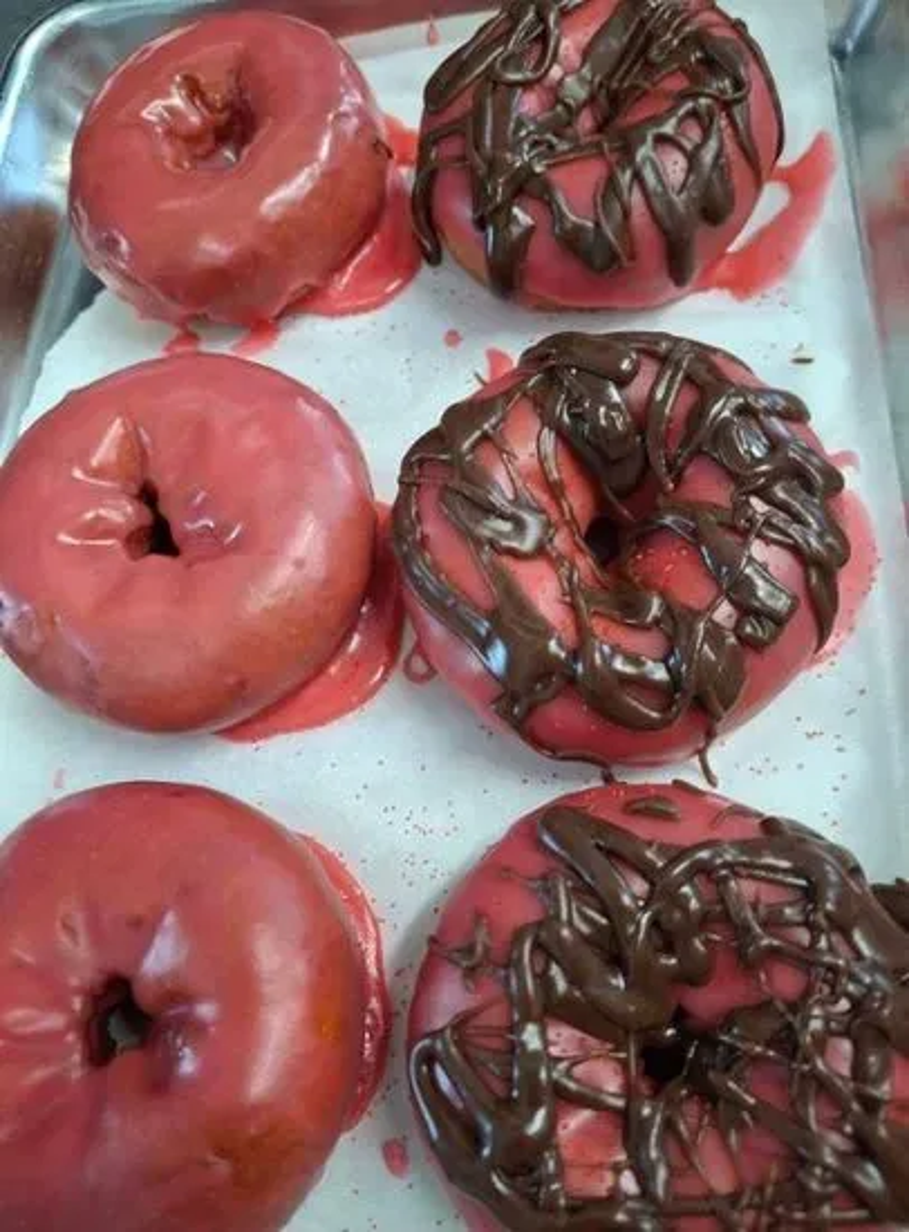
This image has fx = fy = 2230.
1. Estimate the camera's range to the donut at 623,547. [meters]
0.498 m
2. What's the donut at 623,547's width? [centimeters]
9.3 cm
